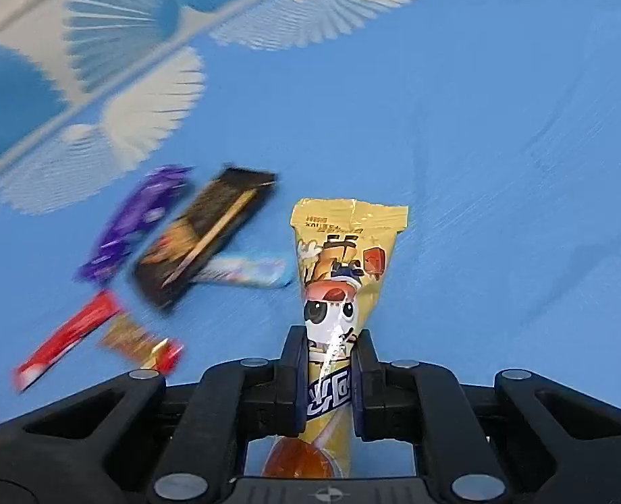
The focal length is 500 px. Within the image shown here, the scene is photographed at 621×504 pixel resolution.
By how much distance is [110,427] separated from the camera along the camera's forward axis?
72mm

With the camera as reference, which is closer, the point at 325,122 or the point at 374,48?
the point at 325,122

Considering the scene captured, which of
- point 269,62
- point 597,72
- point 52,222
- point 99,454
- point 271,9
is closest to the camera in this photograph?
point 99,454

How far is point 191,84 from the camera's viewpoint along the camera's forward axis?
0.49 metres

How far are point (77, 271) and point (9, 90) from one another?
0.25 metres

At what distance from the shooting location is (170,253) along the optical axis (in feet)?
1.07

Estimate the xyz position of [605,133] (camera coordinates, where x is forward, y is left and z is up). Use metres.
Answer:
(0.280, -0.190, 0.074)

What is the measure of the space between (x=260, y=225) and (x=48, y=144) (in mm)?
321

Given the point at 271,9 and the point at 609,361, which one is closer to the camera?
the point at 609,361

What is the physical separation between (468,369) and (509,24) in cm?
31.2

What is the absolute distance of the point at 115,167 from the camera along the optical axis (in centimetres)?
44.5

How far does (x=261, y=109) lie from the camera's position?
1.376ft

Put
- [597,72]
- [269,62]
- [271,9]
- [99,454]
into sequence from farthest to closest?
[271,9] → [269,62] → [597,72] → [99,454]

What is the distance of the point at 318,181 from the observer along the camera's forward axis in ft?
1.12

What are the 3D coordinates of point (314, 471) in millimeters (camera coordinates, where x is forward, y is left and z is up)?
(110, -1, -51)

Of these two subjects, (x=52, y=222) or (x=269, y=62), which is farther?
(x=269, y=62)

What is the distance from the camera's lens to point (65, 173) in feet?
1.54

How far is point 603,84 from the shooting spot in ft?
1.00

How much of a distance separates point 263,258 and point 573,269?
18.2 cm

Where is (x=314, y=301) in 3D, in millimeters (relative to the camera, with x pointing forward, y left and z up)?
(137, -1, -14)

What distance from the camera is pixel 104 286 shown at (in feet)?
1.15

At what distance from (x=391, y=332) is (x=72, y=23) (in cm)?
45.9

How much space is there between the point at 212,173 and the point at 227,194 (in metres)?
0.06
